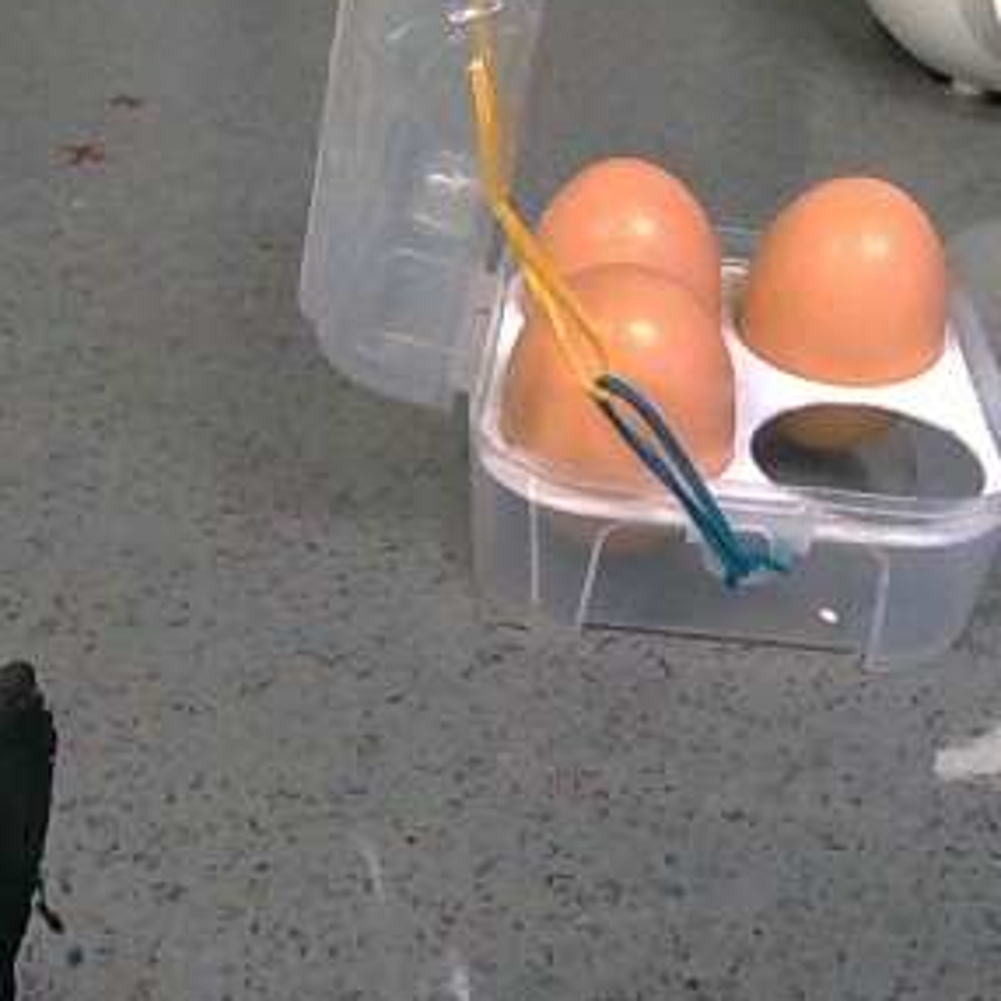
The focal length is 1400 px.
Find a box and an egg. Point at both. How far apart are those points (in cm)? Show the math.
Box: pixel (883, 533), depth: about 23.1 cm
Egg: pixel (624, 211), depth: about 26.8 cm
Offset across the image: about 7.1 cm
Depth offset = 26.8 - 23.1 = 3.7 cm
Distance = sqrt(offset across the image^2 + depth offset^2) = sqrt(7.1^2 + 3.7^2) = 8.0 cm
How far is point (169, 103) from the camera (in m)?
0.469
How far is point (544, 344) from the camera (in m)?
0.237
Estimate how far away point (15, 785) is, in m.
0.093
